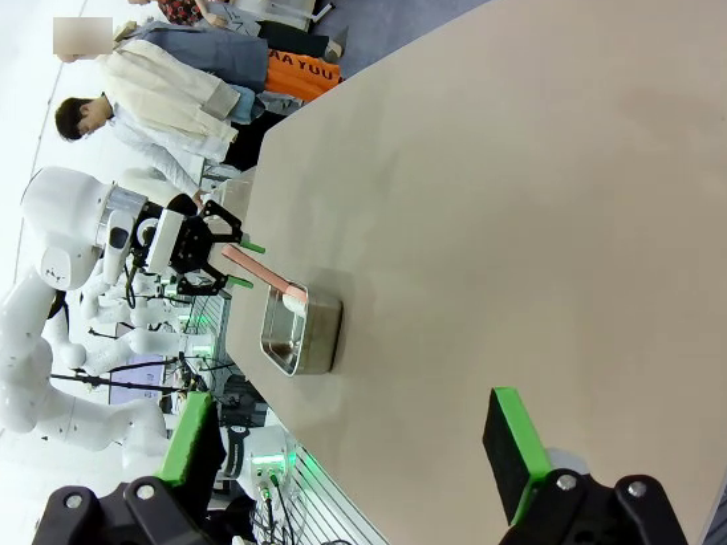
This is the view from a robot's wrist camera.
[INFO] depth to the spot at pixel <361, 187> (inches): 26.1
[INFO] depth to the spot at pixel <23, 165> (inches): 165.1
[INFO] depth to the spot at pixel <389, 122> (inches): 24.6
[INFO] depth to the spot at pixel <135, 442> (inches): 36.8
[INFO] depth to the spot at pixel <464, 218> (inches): 17.9
